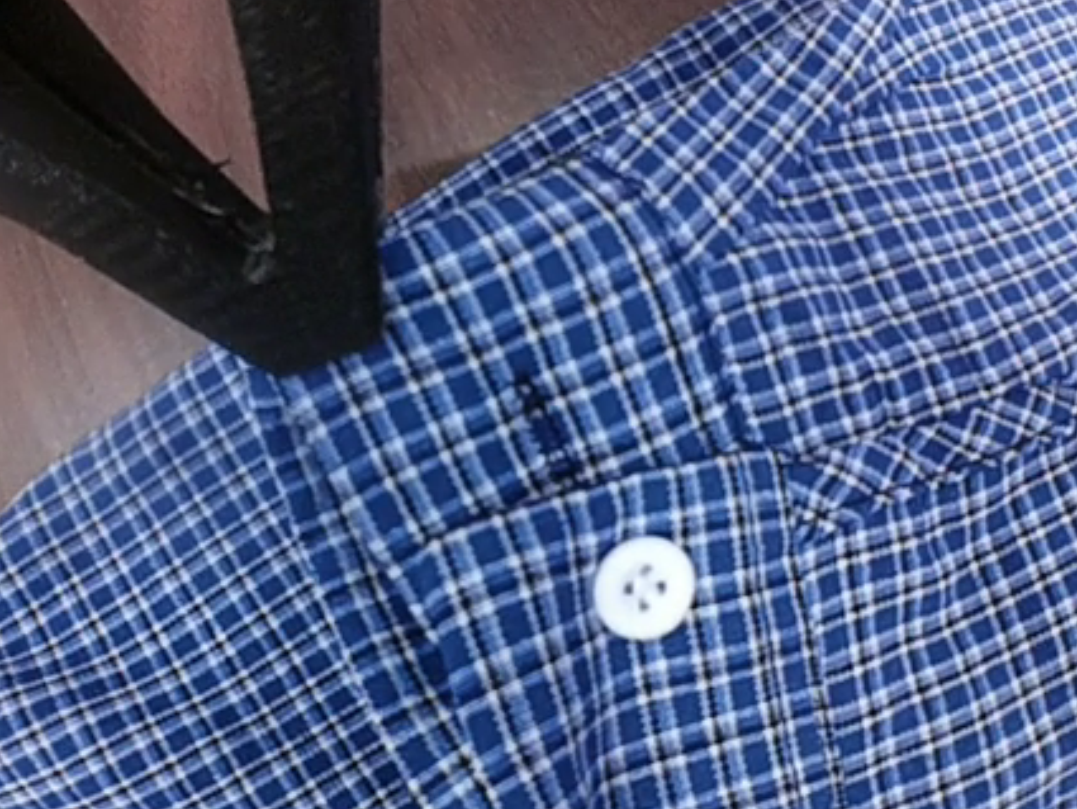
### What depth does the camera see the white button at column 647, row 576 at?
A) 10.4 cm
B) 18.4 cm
A

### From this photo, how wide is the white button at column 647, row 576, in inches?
0.5 in

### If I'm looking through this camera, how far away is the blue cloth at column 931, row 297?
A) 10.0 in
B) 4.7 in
B

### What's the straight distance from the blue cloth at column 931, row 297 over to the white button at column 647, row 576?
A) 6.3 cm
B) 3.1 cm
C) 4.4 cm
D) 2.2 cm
A

